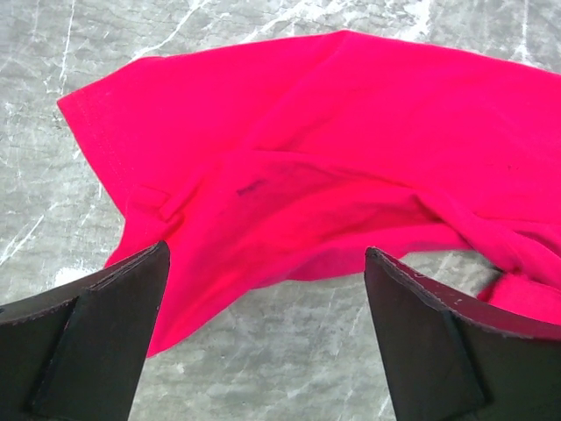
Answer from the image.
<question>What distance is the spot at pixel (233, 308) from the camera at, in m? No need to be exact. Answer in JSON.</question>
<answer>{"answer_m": 0.28}</answer>
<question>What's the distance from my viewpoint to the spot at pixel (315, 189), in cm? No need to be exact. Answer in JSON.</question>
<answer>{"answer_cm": 29}</answer>
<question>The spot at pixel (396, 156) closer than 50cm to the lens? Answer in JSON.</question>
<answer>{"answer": true}</answer>
